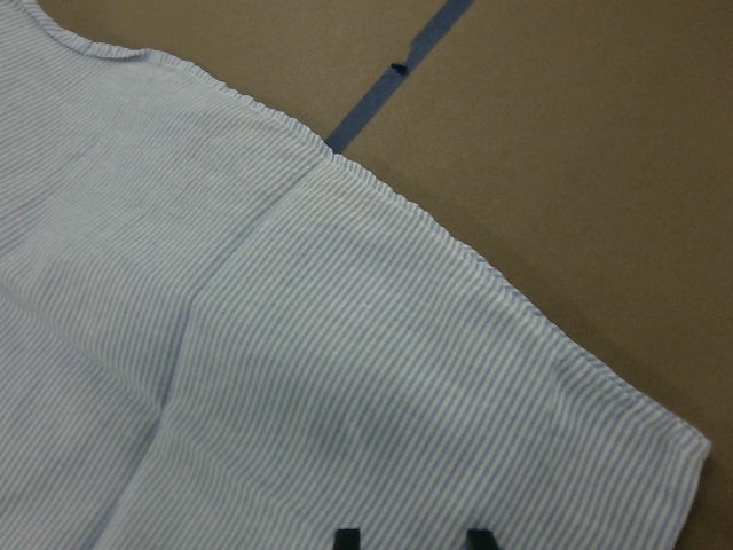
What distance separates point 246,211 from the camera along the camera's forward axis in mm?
199

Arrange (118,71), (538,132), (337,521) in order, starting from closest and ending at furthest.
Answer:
1. (337,521)
2. (538,132)
3. (118,71)

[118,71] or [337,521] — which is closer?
[337,521]

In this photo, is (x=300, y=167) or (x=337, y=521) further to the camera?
(x=300, y=167)

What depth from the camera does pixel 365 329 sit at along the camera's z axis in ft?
0.57

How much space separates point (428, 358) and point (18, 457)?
0.16m

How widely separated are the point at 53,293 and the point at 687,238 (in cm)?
22.7

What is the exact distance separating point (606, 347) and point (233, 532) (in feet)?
0.45

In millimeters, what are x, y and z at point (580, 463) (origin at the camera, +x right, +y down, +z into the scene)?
(63, 57, 158)

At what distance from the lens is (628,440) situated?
6.14 inches

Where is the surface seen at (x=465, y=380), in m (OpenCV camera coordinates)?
(0.031, 0.034, 0.166)

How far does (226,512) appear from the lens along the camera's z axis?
17.9 cm

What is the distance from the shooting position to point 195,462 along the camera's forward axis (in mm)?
185

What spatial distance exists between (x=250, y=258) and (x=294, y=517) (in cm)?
8.8

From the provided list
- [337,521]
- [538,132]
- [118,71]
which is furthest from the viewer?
[118,71]

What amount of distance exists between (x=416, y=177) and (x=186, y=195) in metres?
0.09

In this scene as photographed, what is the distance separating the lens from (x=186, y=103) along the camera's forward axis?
0.24 metres

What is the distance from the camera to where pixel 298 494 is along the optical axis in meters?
0.17

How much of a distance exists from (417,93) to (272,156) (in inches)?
2.51

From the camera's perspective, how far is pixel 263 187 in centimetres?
20.4

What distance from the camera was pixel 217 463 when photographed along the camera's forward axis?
0.592 feet

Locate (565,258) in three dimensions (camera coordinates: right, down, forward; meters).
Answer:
(0.067, -0.005, 0.179)

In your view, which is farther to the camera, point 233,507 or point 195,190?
point 195,190
